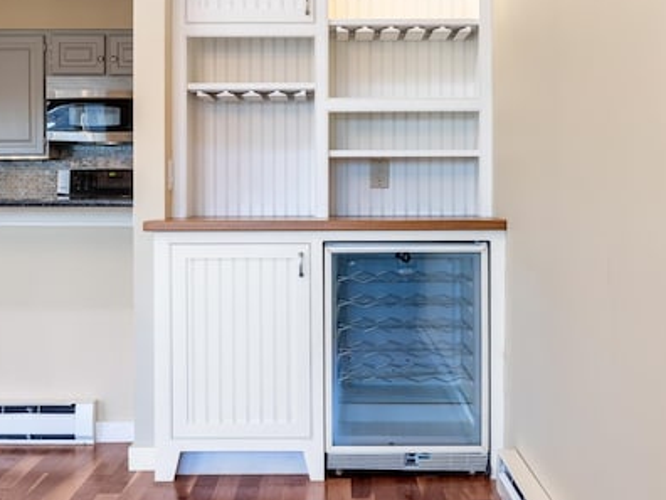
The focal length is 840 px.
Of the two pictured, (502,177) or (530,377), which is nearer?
(530,377)

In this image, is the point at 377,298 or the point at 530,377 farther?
the point at 377,298

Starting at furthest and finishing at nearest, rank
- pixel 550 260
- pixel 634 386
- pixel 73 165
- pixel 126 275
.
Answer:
1. pixel 73 165
2. pixel 126 275
3. pixel 550 260
4. pixel 634 386

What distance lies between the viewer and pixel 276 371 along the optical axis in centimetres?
300

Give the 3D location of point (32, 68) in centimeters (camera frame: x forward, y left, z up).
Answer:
(547, 198, 120)

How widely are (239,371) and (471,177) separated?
4.09 feet

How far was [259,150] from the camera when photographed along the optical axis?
3441 mm

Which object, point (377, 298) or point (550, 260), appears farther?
point (377, 298)

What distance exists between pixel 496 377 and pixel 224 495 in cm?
102

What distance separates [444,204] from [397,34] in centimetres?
71

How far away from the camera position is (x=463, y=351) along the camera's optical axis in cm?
317

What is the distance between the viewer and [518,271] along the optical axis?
275 cm

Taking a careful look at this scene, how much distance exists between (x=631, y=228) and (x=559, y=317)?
2.03 feet

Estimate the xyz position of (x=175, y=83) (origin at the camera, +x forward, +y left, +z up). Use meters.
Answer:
(3.19, 0.60, 0.64)

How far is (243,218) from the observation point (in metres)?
3.37

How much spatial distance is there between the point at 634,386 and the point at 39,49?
4.86m

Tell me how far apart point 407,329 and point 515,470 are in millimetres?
737

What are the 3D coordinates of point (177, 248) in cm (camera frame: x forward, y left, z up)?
(297, 55, 1)

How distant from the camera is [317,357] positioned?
9.85 ft

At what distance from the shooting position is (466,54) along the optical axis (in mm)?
3442

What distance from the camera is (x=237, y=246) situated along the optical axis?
297cm

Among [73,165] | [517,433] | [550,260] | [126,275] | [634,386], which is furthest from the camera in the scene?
[73,165]

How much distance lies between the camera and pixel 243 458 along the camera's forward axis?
309 centimetres
